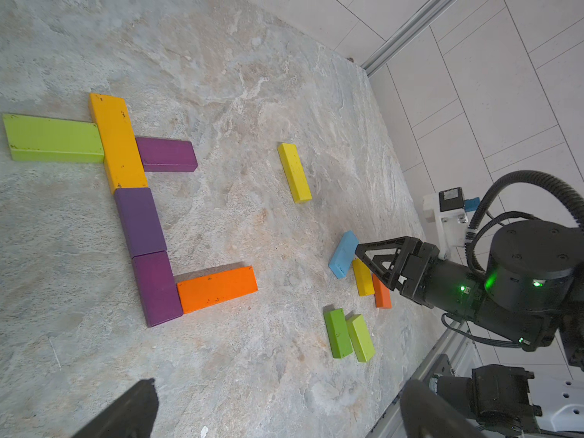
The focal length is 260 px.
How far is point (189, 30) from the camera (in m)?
0.350
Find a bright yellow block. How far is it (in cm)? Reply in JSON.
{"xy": [364, 277], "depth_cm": 43.1}
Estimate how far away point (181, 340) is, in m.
0.238
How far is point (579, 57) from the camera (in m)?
0.503
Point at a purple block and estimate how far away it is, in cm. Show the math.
Position in the image: (161, 309)
Edges: (148, 254), (165, 321)
Apparent span = sqrt((165 - 148)**2 + (321 - 254)**2) = 69 px
Real span ~ 5.7 cm
Distance from the camera = focal length * real span / apparent span = 260 * 5.7 / 69 = 21.5 cm
